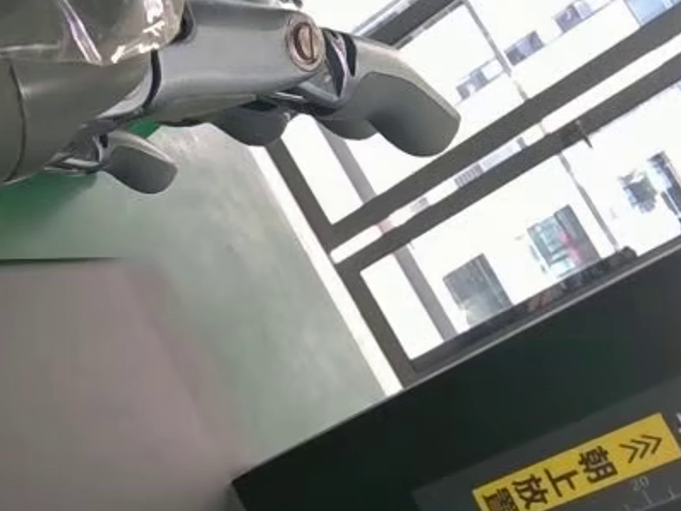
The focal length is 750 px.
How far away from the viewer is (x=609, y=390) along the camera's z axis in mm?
330

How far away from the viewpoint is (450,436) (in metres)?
0.36

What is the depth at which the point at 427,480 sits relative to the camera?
359 mm

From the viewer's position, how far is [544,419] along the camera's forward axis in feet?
1.11

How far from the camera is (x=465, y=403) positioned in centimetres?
35.4

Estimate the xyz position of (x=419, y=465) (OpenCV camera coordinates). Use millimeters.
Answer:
(38, 103, 361)

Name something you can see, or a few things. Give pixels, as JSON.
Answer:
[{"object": "plate", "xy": [36, 465]}]

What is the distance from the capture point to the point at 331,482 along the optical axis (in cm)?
37.9

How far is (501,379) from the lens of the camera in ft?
1.14

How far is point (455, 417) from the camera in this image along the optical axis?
0.36 metres
